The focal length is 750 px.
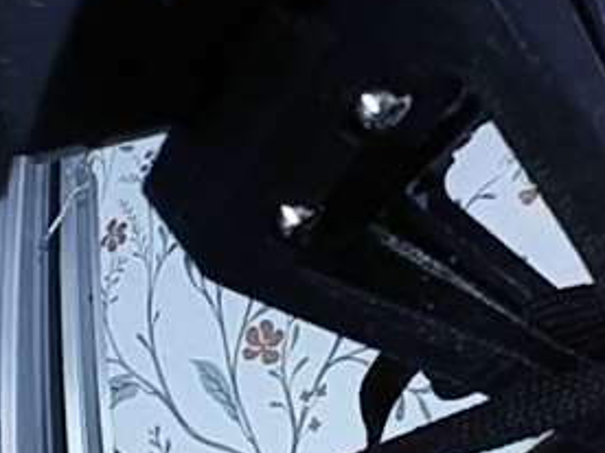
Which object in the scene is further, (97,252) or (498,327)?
(97,252)

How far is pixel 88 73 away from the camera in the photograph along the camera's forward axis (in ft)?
0.26

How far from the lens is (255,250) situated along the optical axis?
103 mm

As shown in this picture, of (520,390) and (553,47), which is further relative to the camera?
(520,390)

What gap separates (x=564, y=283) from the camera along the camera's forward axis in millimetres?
213

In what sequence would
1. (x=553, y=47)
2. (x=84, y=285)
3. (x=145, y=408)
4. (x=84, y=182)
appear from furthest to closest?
(x=84, y=182) → (x=84, y=285) → (x=145, y=408) → (x=553, y=47)

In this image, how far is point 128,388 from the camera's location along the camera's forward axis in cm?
26.5

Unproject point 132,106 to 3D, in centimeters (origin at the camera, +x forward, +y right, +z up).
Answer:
(8.9, -2.1, 1.4)

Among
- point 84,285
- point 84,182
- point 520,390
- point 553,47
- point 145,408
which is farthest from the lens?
point 84,182

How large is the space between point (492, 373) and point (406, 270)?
0.02 m

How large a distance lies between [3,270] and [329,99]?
283mm

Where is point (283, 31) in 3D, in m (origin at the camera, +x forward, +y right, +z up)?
(0.085, -0.002, 0.023)

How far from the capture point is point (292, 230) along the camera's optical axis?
0.328 ft

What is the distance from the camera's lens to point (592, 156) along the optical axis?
0.08m

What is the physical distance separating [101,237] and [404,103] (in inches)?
9.57

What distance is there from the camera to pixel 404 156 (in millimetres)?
99

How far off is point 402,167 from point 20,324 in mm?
250

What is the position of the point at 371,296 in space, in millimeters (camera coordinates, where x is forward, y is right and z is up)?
(101, 9, -10)

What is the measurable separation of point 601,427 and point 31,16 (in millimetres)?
86

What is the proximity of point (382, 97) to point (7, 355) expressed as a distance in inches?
10.43

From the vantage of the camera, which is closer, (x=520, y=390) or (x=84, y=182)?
(x=520, y=390)

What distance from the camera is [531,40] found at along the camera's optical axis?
0.07 metres

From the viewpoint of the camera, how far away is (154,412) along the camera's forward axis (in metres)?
0.26
